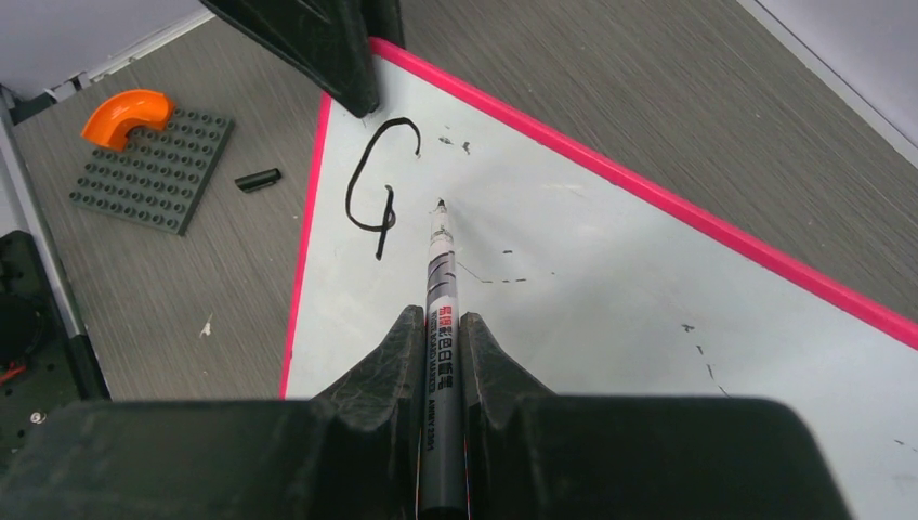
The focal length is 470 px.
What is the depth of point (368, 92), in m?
0.185
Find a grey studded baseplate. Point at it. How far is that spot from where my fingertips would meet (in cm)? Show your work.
Where the fingertips would meet: pixel (443, 323), depth ≈ 14.9 cm
Grey studded baseplate: pixel (142, 184), depth ≈ 45.3 cm
Forward = object depth - fingertip depth = 45.3 - 14.9 = 30.4 cm
Right of the fingertips ≈ -30.1 cm
Down from the fingertips ≈ -9.7 cm
Straight-line distance = √(forward² + right² + down²) = √(30.4² + (-30.1)² + (-9.7)²) = 43.9 cm
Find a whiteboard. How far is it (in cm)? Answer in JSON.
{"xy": [635, 300], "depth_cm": 18.2}
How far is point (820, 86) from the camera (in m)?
0.433
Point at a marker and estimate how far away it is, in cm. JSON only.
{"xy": [441, 484], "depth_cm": 8.9}
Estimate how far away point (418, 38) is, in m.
0.485
